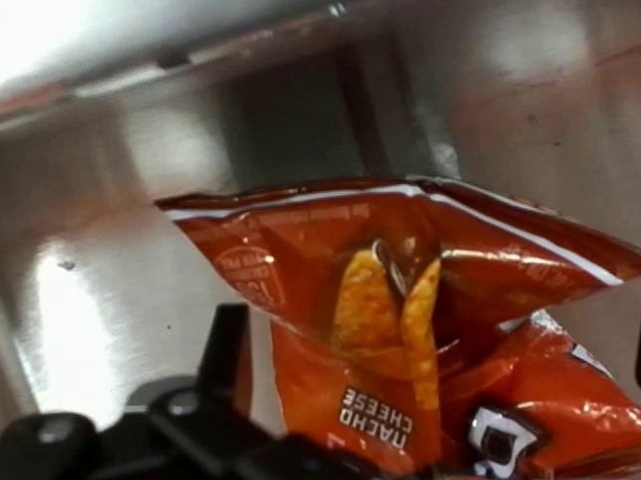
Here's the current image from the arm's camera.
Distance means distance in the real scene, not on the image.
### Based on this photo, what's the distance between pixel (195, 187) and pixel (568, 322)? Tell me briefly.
Best guess: 133 mm.

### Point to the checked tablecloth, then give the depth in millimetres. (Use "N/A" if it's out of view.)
N/A

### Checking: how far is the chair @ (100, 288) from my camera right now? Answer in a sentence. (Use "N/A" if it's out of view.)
N/A

